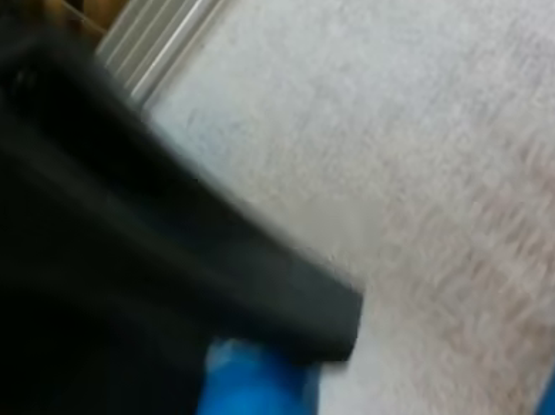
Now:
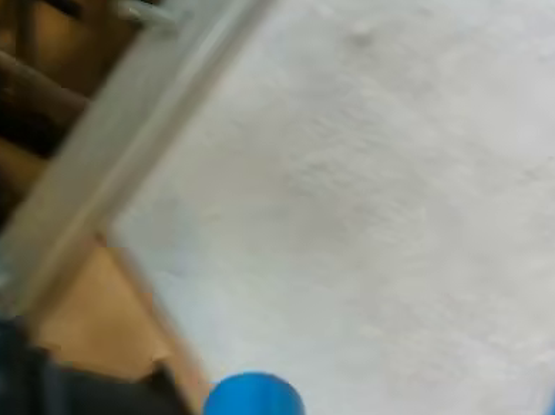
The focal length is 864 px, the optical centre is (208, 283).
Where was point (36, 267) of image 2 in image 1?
hidden
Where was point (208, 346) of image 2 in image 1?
hidden
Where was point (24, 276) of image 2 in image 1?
hidden
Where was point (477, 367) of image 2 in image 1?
[511, 274]
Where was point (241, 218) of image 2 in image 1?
[266, 128]
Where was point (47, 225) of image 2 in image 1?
hidden
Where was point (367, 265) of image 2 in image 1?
[398, 170]
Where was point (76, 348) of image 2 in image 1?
hidden
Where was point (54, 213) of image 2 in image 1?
hidden
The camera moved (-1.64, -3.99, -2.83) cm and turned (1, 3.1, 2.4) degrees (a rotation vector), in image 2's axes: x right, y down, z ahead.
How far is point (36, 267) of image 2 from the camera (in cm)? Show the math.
Match in image 1: hidden, so can't triangulate
Depth ≈ 64.2 cm
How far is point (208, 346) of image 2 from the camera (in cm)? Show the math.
Match in image 1: hidden, so can't triangulate
Depth ≈ 51.0 cm
